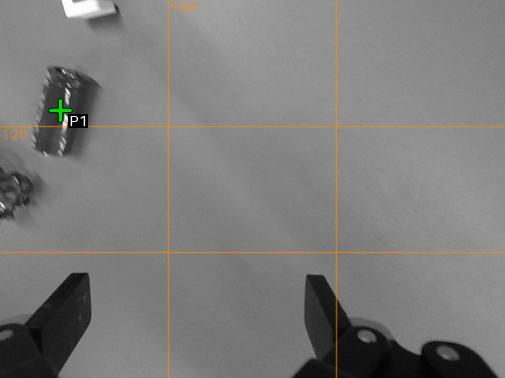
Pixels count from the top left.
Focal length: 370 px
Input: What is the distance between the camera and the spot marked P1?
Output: Roughly 26.2cm
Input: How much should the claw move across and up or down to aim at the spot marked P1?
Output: 10.5cm to the left and 8.6cm up
